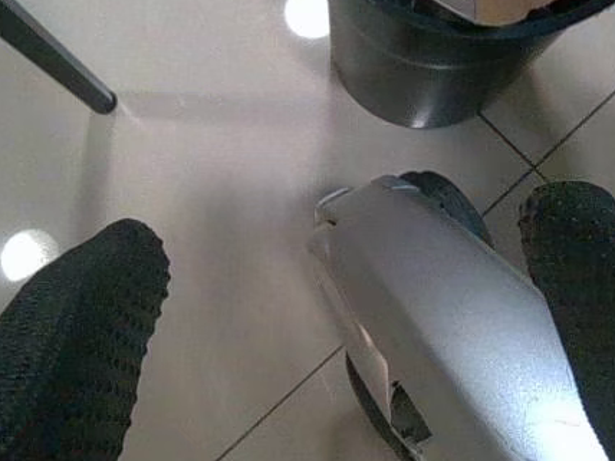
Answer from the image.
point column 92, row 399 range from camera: 7.4 cm
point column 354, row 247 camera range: 26.9 cm
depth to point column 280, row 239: 62.3 cm
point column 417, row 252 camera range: 24.4 cm
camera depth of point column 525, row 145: 62.2 cm
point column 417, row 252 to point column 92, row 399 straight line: 18.6 cm
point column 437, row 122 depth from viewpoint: 60.0 cm
